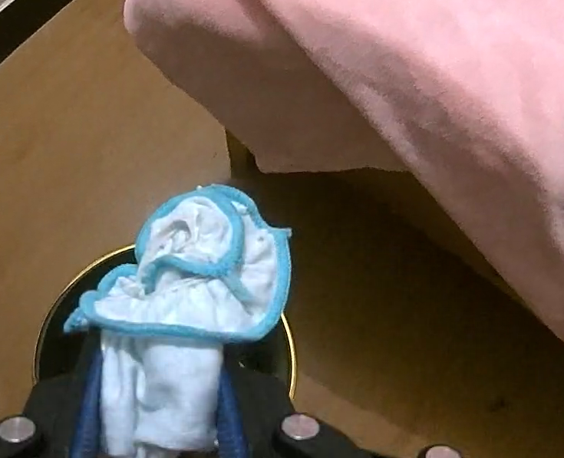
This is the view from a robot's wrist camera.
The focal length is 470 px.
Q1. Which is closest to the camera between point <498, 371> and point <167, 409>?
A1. Point <167, 409>

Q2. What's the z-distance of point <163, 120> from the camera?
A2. 790 millimetres

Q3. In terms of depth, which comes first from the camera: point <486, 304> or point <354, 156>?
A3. Point <354, 156>

